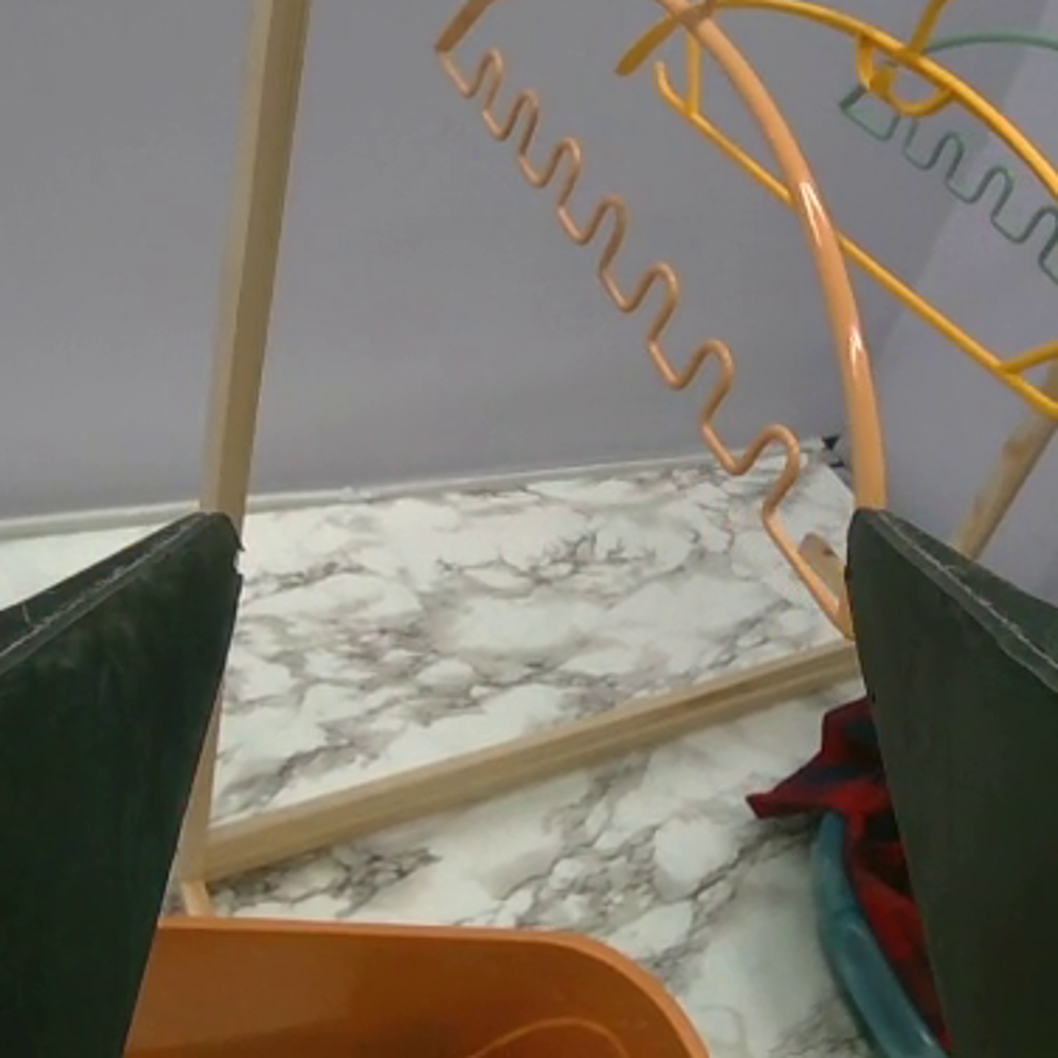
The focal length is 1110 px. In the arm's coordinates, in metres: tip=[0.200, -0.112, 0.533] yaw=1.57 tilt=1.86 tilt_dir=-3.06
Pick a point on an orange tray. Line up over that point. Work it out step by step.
Orange tray: pixel (232, 989)
Going straight down, the gripper lands: below the picture
Error right in the picture ≈ -0.044 m
Error up in the picture ≈ 0.145 m
Picture right, in the arm's axes = (cos(yaw), sin(yaw)) = (cos(1.57), sin(1.57)) = (0.001, 1.000)
Picture up, in the arm's axes = (-sin(yaw), cos(yaw)) = (-1.000, 0.001)
Move = error right × picture right + error up × picture up = -0.044 × (0.001, 1.000) + 0.145 × (-1.000, 0.001) = (-0.145, -0.044) m
Goal = tip + move = (0.200, -0.112) + (-0.145, -0.044) = (0.055, -0.156) m
Distance to move = √((-0.145)² + (-0.044)²) = 0.152 m
Lined up already (within 0.02 m)? 0.152 ≥ 0.02, so no
